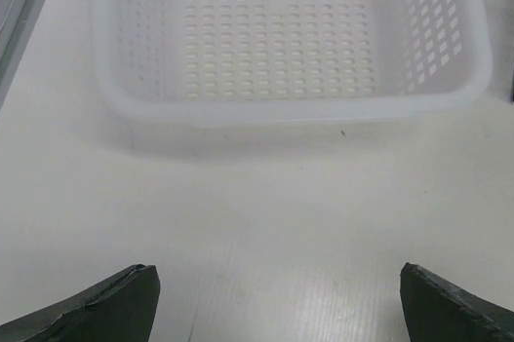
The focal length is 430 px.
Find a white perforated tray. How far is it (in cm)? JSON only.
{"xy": [219, 55], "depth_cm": 37.9}
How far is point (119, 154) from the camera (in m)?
0.360
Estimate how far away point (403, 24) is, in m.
0.365
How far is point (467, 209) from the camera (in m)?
0.374
